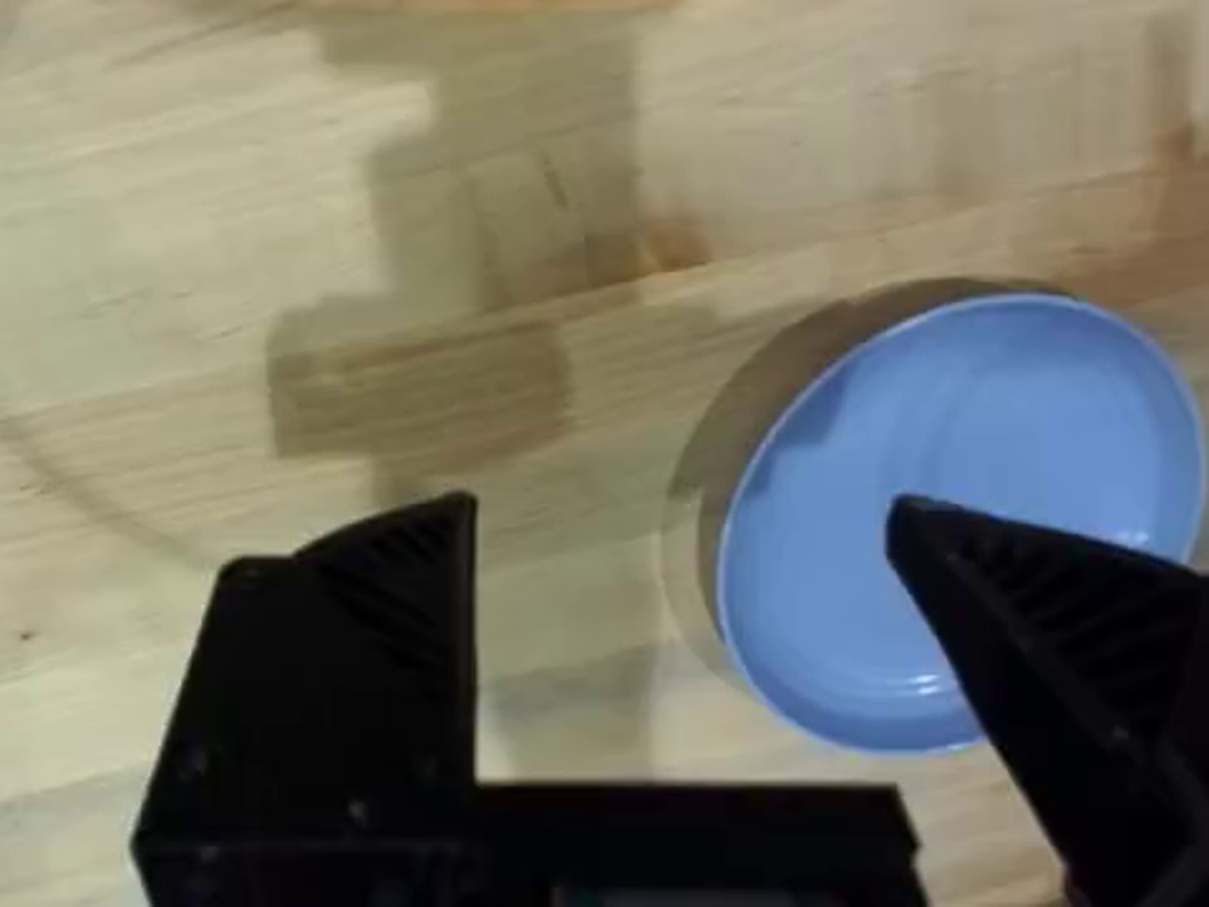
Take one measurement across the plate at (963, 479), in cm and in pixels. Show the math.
Actual span ≈ 17.1 cm
Opposite edges: (754, 684), (1147, 338)
Span in the image = √((1147 - 754)² + (684 - 338)²) = 524 px
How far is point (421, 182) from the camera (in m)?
0.292
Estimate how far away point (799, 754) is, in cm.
37.4
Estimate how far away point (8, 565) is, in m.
0.315
